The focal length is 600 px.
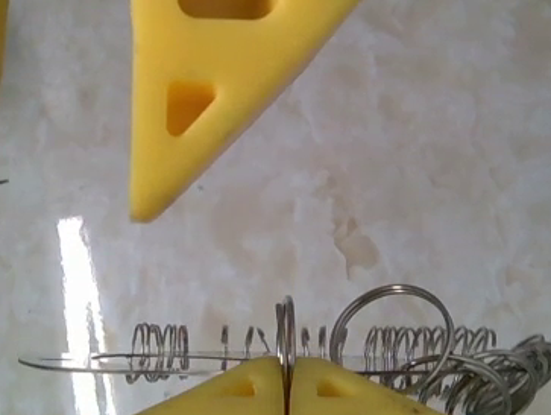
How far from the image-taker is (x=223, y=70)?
0.203 feet

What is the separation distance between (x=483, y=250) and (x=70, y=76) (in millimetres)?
365

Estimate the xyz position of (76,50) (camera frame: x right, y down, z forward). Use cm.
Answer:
(-17.4, -13.7, 51.6)

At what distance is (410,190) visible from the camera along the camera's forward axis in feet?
1.467

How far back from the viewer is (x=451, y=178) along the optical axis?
44.6cm

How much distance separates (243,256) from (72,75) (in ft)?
0.728

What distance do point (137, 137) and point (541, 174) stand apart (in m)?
0.433

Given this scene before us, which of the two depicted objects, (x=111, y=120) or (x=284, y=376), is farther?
(x=111, y=120)

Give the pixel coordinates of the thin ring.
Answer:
(286, 333)

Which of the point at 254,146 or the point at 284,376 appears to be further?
the point at 254,146

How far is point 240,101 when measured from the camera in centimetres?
6.4

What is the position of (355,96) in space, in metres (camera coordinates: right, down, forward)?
(0.065, -0.089, 0.474)

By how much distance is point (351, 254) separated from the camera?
1.437 feet

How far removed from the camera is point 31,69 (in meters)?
0.516

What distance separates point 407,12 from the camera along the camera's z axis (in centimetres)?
49.1

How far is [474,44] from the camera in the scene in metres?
0.476

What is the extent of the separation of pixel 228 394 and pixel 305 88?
16.49 inches

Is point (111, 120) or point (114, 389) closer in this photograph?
point (114, 389)
